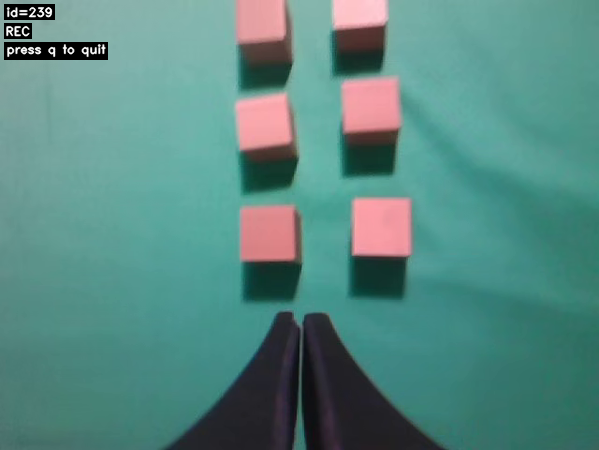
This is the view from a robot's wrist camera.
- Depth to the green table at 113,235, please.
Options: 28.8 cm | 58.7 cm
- 28.8 cm
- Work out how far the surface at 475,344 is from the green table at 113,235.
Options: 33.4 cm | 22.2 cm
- 22.2 cm
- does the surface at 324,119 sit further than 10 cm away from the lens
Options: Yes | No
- Yes
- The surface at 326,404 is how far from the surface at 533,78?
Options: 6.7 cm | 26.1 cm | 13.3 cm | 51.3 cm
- 26.1 cm
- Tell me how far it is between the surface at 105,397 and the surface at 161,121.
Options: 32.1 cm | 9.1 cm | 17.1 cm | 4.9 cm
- 17.1 cm
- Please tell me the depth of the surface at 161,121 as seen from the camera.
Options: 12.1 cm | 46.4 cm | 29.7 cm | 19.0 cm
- 29.7 cm
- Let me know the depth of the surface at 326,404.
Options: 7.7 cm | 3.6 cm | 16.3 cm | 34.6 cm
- 7.7 cm
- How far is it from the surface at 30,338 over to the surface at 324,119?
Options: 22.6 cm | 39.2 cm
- 22.6 cm
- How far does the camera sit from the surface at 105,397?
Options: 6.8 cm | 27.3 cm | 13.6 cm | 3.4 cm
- 27.3 cm
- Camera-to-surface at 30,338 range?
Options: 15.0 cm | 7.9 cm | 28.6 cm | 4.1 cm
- 28.6 cm
